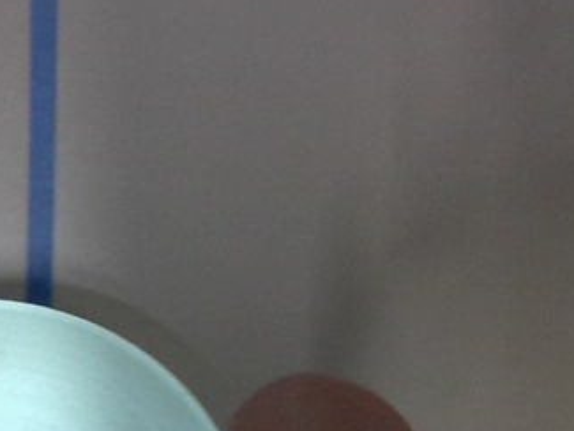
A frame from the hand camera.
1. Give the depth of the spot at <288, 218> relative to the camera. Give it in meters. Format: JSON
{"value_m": 0.321}
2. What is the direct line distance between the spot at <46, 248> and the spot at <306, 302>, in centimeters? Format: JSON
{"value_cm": 10.3}
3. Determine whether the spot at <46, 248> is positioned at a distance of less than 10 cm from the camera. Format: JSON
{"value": false}
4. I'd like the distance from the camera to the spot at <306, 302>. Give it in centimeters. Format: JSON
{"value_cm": 32.2}
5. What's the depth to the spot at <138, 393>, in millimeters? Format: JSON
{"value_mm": 307}
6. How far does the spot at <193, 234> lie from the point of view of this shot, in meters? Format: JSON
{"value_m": 0.319}
